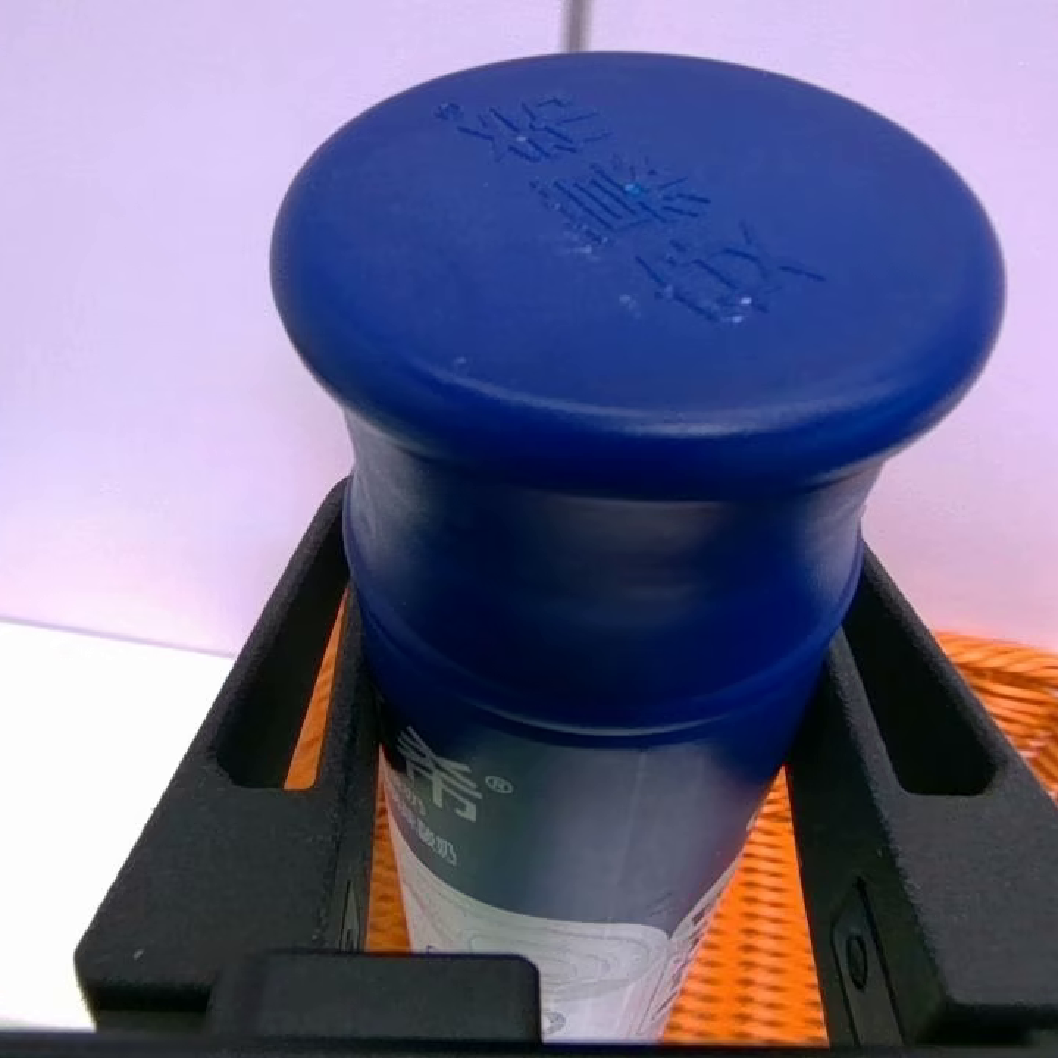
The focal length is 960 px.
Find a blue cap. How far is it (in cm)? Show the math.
Position in the image: (642, 276)
Edge pixels: (274, 242), (1000, 308)
Apparent span = sqrt((1000 - 274)^2 + (308 - 242)^2) = 729 px
Physical span: about 5.0 cm
Depth = focal length * physical span / apparent span = 960 * 5.0 / 729 = 6.6 cm
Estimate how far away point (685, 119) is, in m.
0.077
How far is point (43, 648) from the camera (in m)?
0.446
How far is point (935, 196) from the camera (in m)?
0.070
